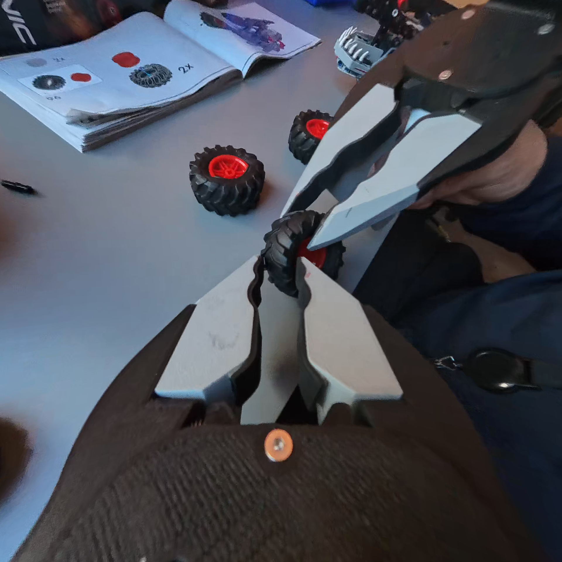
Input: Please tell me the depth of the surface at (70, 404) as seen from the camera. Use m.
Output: 0.120
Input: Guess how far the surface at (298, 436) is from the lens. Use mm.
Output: 51
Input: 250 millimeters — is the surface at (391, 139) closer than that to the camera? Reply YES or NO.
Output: YES.
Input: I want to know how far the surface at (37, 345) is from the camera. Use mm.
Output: 127
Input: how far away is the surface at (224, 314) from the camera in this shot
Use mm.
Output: 90
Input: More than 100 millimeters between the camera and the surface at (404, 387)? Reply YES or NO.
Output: NO.
